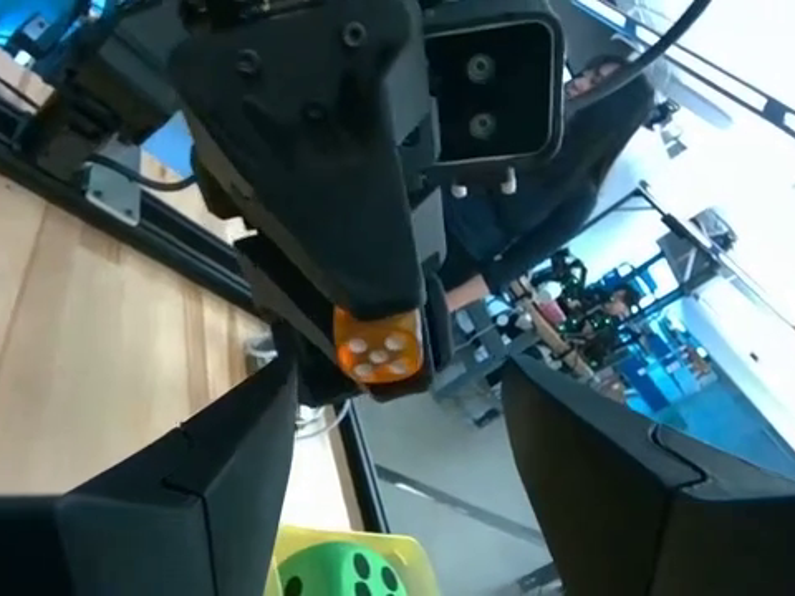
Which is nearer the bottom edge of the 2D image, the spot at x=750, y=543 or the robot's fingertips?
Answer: the spot at x=750, y=543
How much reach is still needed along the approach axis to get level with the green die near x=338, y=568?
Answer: about 160 millimeters
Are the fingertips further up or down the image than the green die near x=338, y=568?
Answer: up
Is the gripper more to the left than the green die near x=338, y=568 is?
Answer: nope
